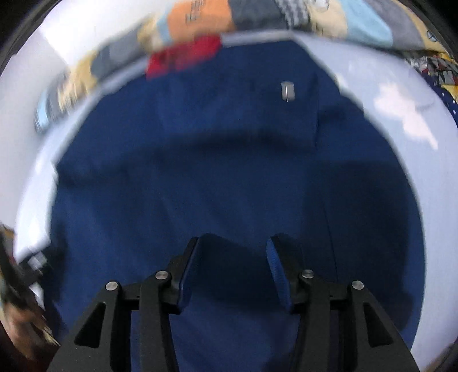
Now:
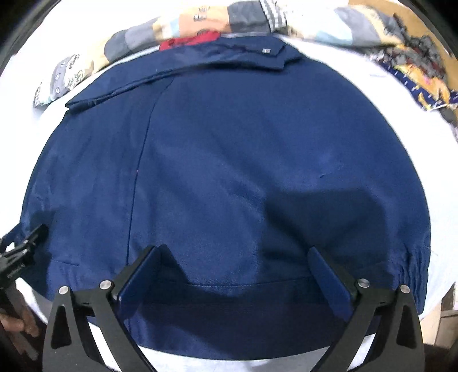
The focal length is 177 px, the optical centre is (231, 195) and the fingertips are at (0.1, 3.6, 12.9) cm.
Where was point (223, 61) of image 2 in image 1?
[227, 127]
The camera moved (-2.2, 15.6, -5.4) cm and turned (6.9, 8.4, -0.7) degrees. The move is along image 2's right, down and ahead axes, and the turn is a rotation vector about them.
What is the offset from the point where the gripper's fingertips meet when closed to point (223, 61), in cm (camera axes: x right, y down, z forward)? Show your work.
Same point in image 1: (227, 127)
Lens distortion: too large to triangulate
Estimated depth ≈ 20.8 cm
Right of the camera ≈ -1.2 cm
Down from the camera ≈ -20.2 cm
Offset = (right, down, depth) − fingertips = (-1.2, -20.2, 20.8) − (0.1, 3.6, 12.9) = (-1.3, -23.8, 7.9) cm
Between the fingers? no
